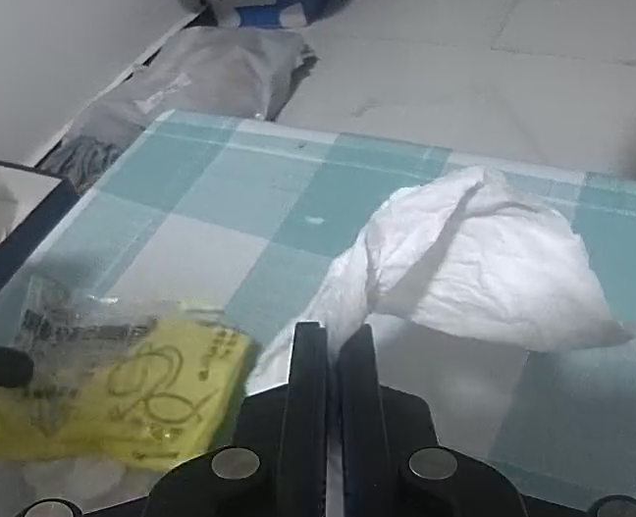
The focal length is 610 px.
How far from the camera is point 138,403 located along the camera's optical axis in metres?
0.23

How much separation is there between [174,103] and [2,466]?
830 mm

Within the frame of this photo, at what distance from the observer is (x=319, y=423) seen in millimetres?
96

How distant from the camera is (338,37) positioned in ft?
4.12

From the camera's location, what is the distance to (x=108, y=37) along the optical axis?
3.903ft

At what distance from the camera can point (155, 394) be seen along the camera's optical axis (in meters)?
0.24

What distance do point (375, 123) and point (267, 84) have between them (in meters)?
0.21

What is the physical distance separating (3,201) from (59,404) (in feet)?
2.79

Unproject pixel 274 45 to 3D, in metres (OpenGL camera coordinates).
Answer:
(-0.086, 0.409, -1.116)

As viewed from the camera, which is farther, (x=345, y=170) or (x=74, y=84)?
(x=74, y=84)

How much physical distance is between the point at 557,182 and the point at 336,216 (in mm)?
114

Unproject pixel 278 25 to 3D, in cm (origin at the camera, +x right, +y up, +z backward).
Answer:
(-9.6, 54.5, -135.0)

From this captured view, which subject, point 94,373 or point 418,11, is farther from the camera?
point 418,11

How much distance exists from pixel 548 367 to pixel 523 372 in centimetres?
1.0

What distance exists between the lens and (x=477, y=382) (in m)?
0.23

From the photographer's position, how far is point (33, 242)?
783 millimetres

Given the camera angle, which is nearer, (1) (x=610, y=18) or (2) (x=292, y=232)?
(2) (x=292, y=232)

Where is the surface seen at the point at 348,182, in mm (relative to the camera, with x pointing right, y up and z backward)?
(17, 40, -324)

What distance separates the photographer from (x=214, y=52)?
107.8 cm

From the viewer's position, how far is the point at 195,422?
224mm

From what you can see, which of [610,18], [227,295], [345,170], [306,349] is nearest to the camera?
[306,349]

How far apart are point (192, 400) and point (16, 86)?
104.5cm

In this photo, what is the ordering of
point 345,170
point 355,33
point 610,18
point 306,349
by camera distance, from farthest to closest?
point 355,33
point 610,18
point 345,170
point 306,349
